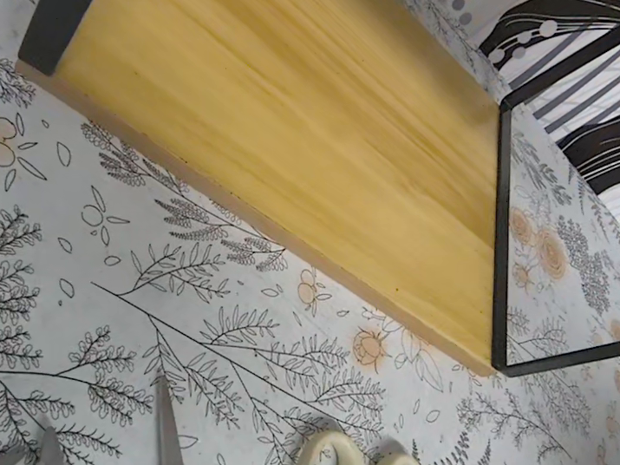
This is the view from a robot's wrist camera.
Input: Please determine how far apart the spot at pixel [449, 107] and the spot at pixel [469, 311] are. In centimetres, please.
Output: 13.0 cm
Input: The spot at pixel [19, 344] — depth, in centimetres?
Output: 18.8 cm
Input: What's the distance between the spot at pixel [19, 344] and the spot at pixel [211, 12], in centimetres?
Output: 16.7 cm
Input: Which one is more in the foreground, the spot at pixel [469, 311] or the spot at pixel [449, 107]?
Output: the spot at pixel [469, 311]
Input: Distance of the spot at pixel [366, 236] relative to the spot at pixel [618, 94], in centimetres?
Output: 31.6 cm
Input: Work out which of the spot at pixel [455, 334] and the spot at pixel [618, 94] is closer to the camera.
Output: the spot at pixel [455, 334]
